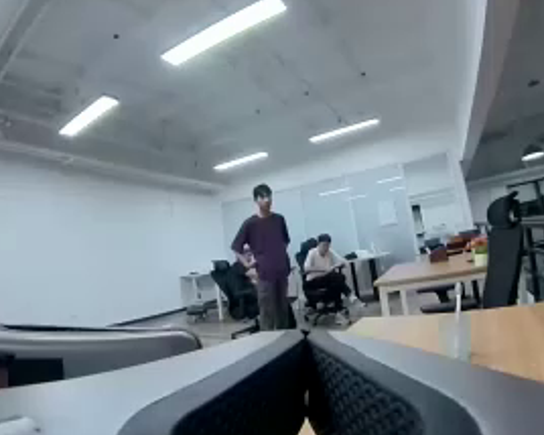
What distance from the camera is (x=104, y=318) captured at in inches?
183.17

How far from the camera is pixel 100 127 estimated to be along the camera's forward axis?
4.65 m

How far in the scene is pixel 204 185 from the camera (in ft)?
20.38

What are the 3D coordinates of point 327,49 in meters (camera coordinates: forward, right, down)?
(3.463, 0.679, -2.121)

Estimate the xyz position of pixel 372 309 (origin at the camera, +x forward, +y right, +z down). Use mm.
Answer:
(4179, 1398, 1343)

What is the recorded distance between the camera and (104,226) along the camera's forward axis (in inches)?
194.49

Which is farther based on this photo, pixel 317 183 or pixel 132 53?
pixel 317 183

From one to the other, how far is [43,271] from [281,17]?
467.1 cm

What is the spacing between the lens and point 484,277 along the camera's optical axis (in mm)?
1574

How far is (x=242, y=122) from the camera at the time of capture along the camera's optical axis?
17.654 ft

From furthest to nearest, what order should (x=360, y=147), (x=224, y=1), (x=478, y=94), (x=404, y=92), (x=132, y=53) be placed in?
(x=360, y=147) → (x=404, y=92) → (x=132, y=53) → (x=224, y=1) → (x=478, y=94)

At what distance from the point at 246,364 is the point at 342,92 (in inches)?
198.93

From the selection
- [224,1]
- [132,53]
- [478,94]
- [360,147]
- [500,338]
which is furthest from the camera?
[360,147]

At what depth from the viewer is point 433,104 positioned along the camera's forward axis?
4753 mm

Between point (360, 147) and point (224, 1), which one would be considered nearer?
point (224, 1)

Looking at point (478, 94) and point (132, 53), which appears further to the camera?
point (132, 53)

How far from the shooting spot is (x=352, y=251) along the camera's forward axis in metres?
5.33

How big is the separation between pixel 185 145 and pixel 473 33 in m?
5.35

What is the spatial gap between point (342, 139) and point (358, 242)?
1977 mm

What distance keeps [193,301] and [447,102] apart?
6076 mm

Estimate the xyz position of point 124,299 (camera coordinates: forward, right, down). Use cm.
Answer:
(498.3, -246.6, 140.6)

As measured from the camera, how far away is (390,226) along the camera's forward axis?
5.07m

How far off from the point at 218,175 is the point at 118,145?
82.41 inches
